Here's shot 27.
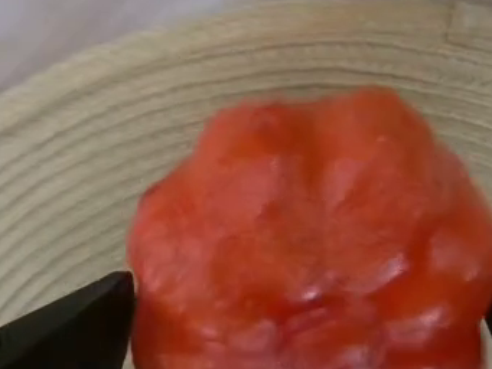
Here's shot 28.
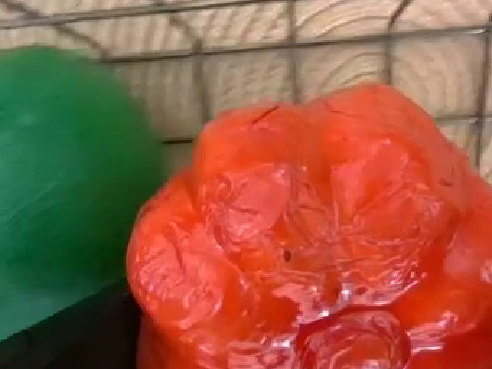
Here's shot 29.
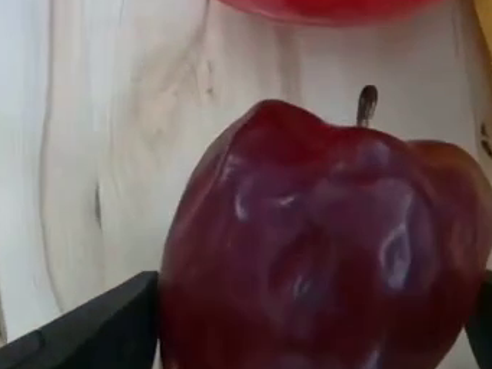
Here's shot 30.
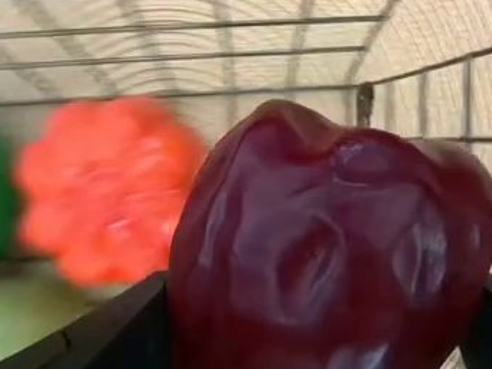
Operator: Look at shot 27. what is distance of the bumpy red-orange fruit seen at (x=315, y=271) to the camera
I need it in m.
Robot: Approximately 0.077 meters.
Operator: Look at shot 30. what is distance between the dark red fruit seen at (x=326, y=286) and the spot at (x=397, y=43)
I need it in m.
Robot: Approximately 0.181 meters.
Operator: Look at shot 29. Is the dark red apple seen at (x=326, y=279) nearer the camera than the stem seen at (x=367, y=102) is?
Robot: Yep.
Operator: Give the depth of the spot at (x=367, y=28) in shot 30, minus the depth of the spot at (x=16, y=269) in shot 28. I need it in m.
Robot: 0.129 meters.
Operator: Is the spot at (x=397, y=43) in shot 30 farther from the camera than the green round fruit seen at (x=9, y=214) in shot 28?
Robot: Yep.
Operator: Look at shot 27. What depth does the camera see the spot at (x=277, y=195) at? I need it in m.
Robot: Approximately 0.078 meters.
